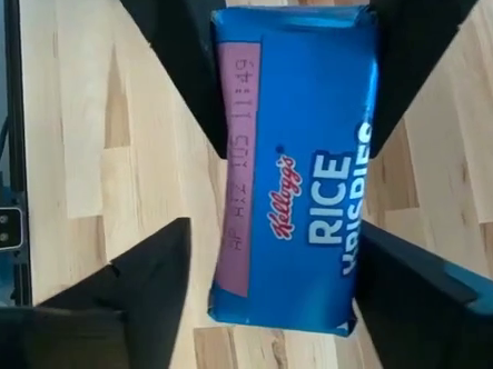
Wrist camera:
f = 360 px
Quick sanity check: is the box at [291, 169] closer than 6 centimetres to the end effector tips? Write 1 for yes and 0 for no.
1
